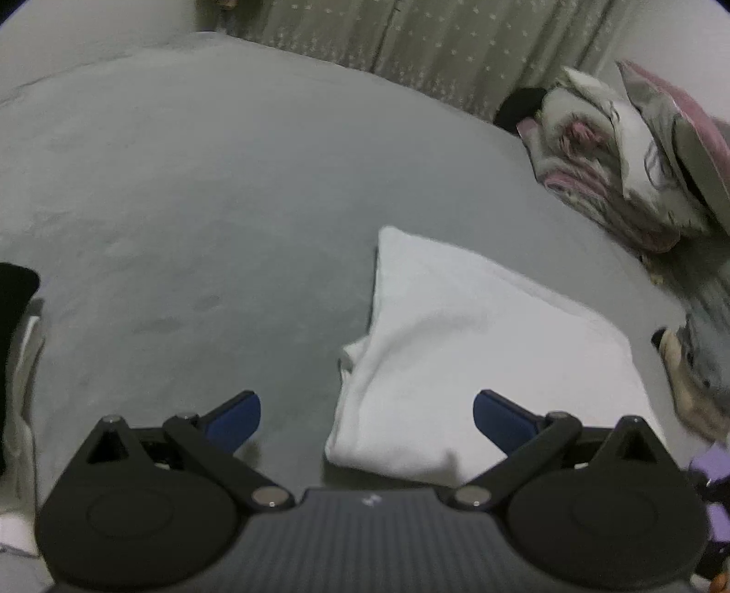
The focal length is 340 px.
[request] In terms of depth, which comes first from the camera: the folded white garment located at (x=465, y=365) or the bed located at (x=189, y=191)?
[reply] The folded white garment
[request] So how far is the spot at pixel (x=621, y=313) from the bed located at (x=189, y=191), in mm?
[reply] About 617 millimeters
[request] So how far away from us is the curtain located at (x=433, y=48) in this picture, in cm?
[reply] About 176.1 centimeters
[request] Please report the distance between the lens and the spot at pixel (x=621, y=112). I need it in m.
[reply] About 0.657 meters
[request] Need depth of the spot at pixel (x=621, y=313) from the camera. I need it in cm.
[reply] About 44.0 centimeters
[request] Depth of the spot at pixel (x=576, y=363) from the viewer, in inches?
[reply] About 12.0 inches
